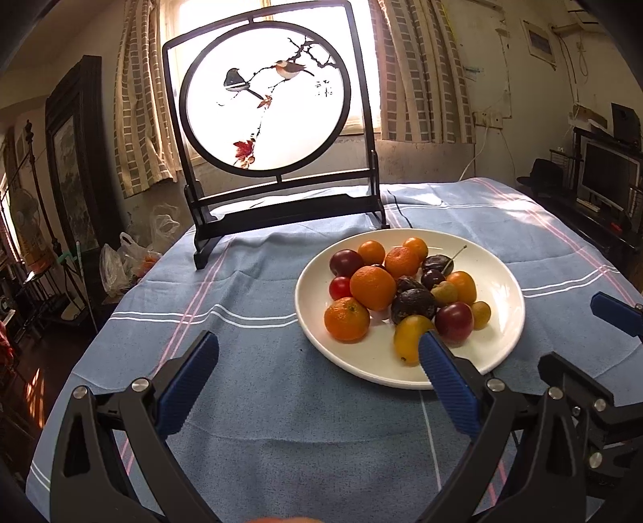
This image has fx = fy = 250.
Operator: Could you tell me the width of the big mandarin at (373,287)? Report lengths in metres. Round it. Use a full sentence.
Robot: The width of the big mandarin at (373,287) is 0.04 metres.
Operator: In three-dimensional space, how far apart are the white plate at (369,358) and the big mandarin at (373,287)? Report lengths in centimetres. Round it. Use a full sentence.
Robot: The 3D distance between the white plate at (369,358) and the big mandarin at (373,287) comes to 6 centimetres.
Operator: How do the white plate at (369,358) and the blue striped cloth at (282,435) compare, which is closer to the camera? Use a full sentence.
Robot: Of the white plate at (369,358) and the blue striped cloth at (282,435), the shallower in depth is the blue striped cloth.
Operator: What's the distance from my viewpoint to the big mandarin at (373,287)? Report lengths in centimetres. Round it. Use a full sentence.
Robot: The distance from the camera to the big mandarin at (373,287) is 22 centimetres.
